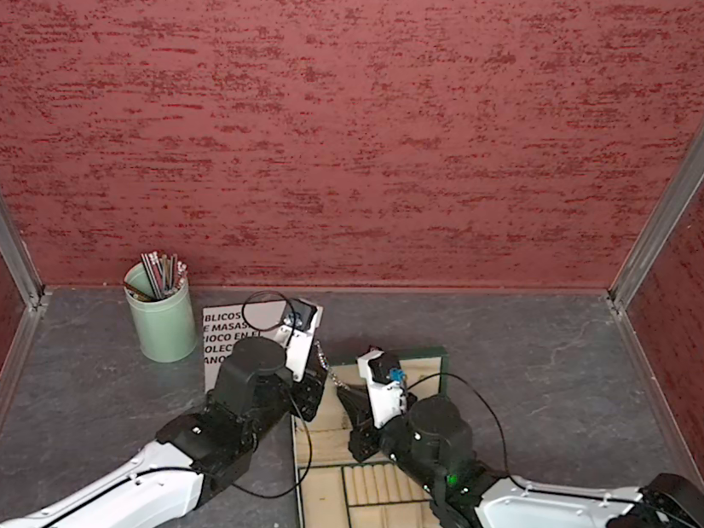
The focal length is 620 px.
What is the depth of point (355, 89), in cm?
93.9
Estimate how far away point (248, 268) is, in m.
1.232
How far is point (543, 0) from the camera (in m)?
0.842
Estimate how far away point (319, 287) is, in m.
1.271
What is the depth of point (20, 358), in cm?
116.1
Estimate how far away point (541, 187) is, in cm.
108.5
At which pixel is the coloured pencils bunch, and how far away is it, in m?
(163, 275), 1.063 m
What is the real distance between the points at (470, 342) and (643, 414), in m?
0.314
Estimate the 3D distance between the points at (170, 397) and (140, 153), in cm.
41.7
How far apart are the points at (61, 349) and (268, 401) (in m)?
0.660
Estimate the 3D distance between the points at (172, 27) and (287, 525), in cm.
73.8
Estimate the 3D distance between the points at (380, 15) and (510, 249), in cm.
52.6
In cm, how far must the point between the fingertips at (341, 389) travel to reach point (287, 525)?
22.7
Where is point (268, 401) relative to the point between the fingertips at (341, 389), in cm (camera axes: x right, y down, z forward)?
-9.1, -0.4, -24.3
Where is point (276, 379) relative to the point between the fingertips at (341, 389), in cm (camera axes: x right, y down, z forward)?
-8.2, -2.8, -26.3
